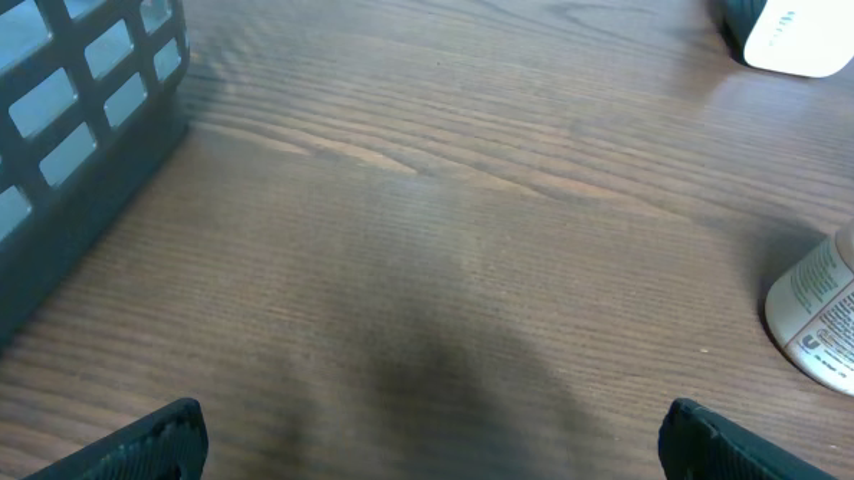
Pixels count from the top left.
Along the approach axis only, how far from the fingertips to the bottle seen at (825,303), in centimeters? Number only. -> 9.3
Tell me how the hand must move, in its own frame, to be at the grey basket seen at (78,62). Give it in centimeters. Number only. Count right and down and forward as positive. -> [-12.1, -6.3, +10.1]
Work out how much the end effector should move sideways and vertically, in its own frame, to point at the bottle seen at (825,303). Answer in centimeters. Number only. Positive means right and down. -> [+16.4, +2.9]
